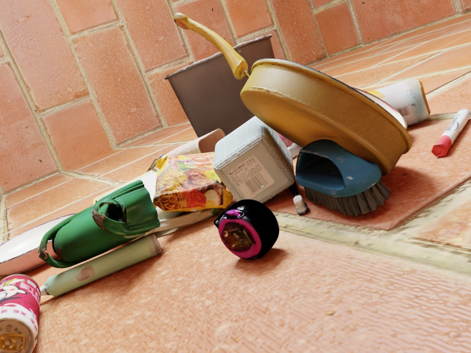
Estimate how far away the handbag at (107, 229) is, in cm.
56.1
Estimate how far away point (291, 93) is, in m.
0.515
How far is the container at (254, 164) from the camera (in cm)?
61.3
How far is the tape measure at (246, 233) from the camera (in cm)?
43.9
